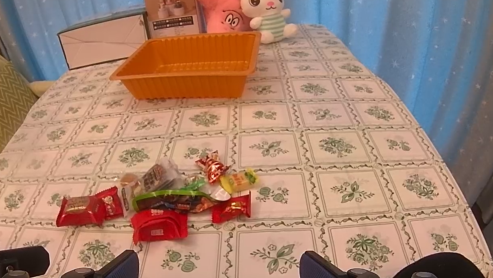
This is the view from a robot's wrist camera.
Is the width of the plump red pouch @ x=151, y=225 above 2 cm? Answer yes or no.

Yes

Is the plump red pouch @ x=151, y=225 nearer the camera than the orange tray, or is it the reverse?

plump red pouch

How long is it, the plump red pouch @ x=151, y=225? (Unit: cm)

6

